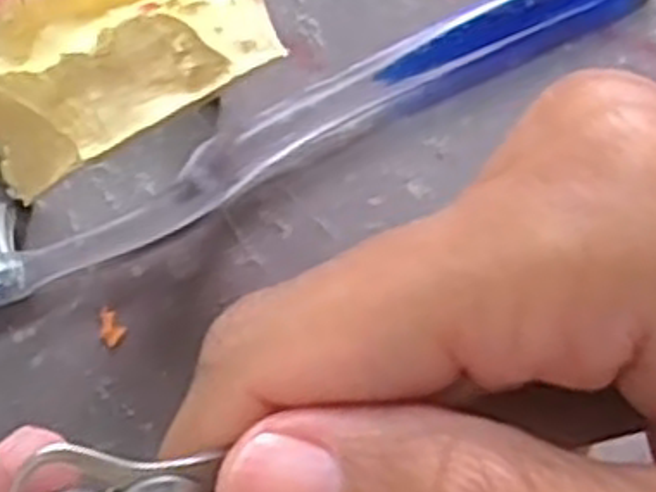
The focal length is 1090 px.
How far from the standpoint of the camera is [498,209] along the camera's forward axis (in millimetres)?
115

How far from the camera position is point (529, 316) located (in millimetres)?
113

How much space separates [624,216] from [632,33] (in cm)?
15.3

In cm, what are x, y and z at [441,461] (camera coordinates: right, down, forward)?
(1.1, 2.2, 11.4)

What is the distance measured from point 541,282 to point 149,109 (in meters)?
0.071

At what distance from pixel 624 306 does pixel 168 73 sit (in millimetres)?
79

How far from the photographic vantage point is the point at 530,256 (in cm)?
11.2

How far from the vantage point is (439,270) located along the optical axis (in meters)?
0.116

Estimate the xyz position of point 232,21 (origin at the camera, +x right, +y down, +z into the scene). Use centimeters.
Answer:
(-1.5, -3.5, 16.9)

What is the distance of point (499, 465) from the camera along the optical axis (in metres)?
0.113

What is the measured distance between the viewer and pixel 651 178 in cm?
11.1

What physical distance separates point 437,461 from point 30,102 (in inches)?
3.35

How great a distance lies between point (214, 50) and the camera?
0.537ft

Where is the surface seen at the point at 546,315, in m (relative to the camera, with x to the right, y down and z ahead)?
(0.022, 0.007, 0.113)

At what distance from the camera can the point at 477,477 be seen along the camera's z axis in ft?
0.367

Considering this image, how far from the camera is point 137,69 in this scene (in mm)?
158
